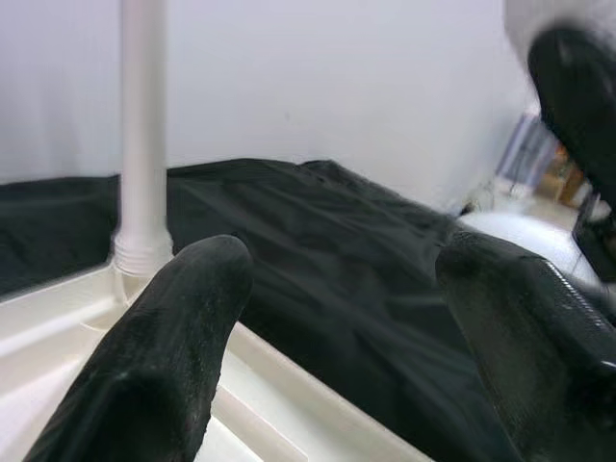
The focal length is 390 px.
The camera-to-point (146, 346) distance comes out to 5.8 centimeters.
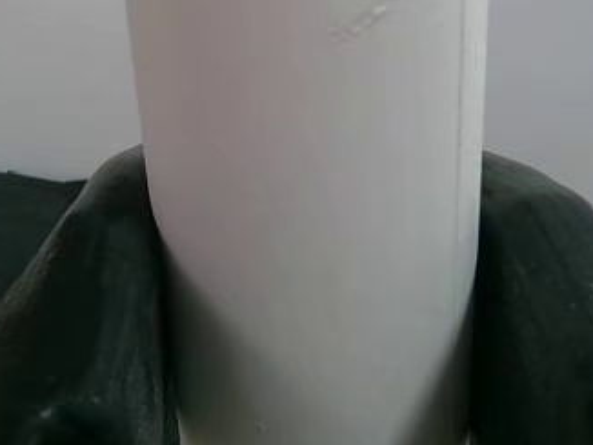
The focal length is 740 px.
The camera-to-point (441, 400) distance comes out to 7.4 centimeters.
